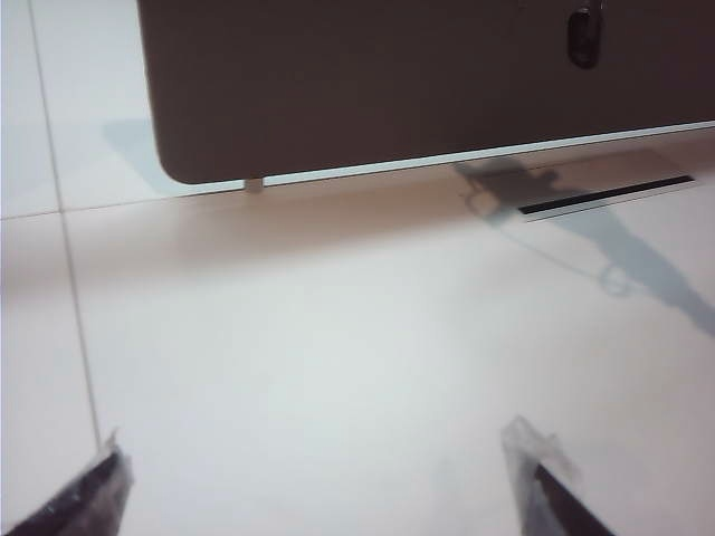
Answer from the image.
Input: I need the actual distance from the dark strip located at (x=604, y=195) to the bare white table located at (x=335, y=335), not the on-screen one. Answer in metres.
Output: 0.490 m
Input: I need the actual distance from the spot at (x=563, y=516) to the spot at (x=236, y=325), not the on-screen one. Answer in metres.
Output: 0.398 m
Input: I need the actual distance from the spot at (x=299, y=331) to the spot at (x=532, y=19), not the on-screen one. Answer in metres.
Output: 0.474 m
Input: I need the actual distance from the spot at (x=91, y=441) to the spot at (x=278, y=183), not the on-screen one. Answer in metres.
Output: 0.364 m
